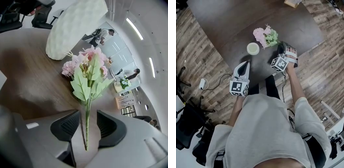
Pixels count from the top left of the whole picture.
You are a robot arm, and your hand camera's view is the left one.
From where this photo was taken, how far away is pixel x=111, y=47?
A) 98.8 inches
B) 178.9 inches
A)

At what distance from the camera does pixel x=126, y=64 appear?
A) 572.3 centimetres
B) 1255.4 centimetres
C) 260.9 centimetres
C)

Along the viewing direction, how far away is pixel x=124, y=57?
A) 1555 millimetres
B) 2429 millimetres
B)

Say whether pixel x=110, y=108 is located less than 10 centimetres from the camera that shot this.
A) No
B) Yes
A)

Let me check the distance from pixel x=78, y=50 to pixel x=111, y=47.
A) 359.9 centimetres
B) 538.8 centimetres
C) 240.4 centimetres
A)

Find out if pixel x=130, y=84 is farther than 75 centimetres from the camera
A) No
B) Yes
A)

